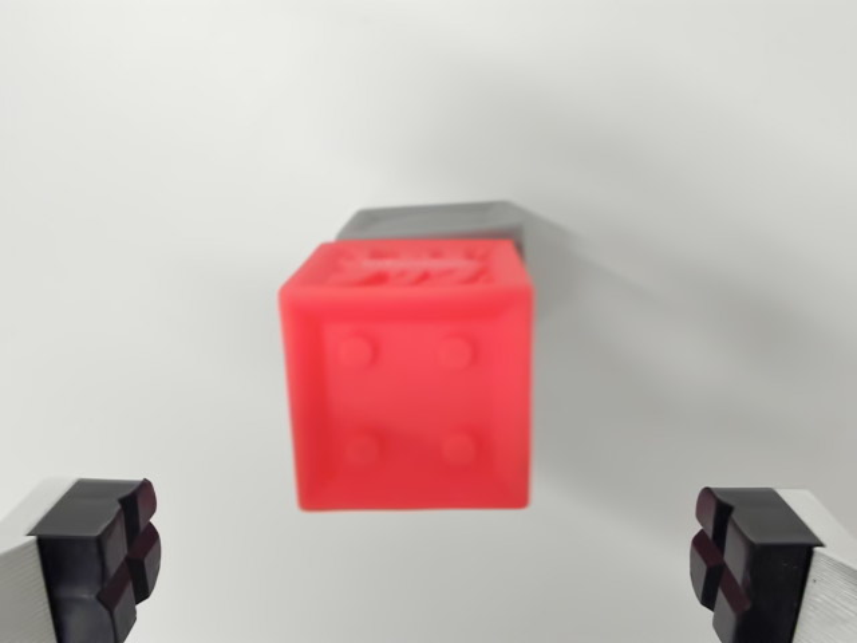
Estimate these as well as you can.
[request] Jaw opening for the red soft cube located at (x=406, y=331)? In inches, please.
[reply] That'd be about 2.0 inches.
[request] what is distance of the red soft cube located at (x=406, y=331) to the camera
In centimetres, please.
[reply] Looks like 14.2 centimetres.
